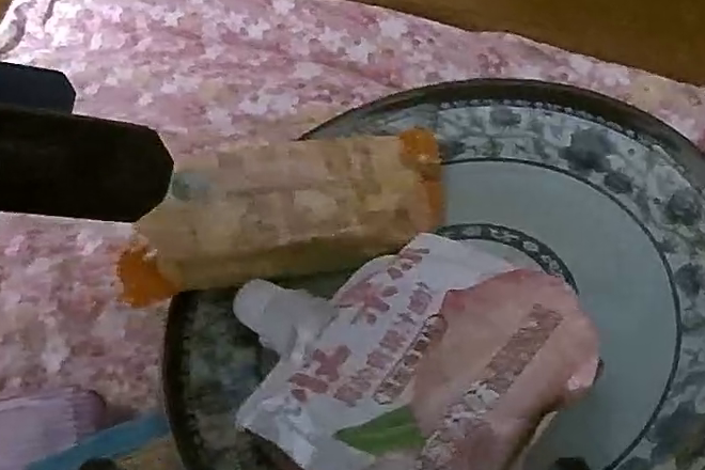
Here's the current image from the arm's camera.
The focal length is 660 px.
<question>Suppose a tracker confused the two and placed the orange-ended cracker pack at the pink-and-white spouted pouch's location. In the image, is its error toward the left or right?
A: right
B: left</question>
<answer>A</answer>
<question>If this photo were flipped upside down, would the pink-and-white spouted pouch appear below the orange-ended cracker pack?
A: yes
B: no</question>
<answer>B</answer>
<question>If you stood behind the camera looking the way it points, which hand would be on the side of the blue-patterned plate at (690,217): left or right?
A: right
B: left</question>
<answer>A</answer>
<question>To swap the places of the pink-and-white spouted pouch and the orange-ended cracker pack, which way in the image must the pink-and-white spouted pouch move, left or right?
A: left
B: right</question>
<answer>A</answer>
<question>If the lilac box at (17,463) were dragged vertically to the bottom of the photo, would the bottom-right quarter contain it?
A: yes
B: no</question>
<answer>B</answer>
